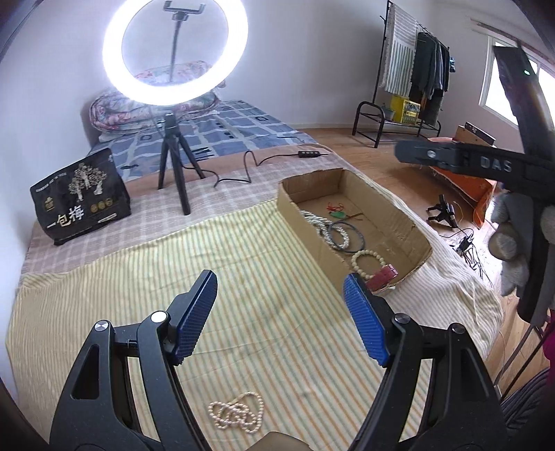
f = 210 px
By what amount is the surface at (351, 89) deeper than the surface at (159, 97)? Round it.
Approx. 150 cm
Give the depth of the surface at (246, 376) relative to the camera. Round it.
Approx. 19 cm
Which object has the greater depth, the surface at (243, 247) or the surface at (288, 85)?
The surface at (288, 85)
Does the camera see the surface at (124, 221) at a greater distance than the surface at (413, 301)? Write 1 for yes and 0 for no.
1
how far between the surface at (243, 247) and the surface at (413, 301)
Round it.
Approx. 29 cm
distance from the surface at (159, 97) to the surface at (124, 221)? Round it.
Approx. 26 cm
